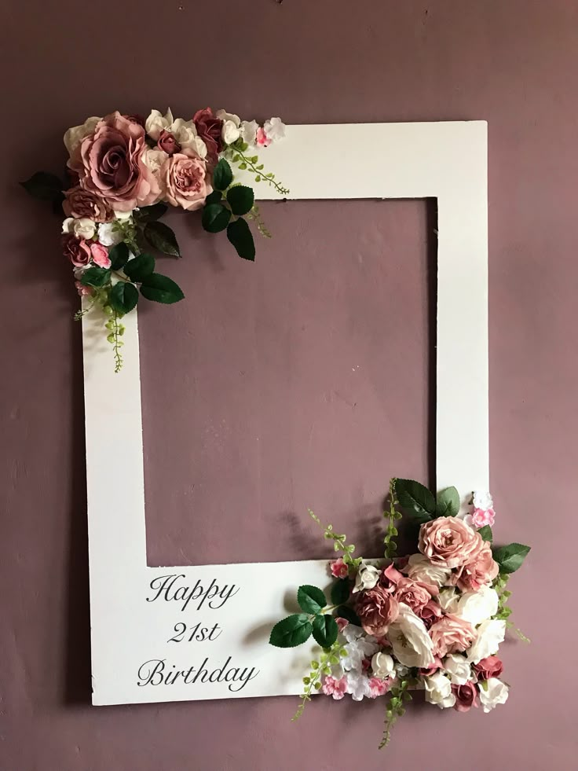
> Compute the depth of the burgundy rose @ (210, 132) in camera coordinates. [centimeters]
approx. 113.5 centimeters
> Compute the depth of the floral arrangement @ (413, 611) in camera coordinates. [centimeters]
approx. 115.8 centimeters
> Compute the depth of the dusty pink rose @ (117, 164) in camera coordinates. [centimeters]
approx. 111.4 centimeters
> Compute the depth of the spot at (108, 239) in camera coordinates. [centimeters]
approx. 114.7 centimeters
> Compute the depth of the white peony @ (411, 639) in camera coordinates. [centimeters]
approx. 115.2 centimeters
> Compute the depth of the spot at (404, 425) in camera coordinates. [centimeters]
approx. 121.3 centimeters
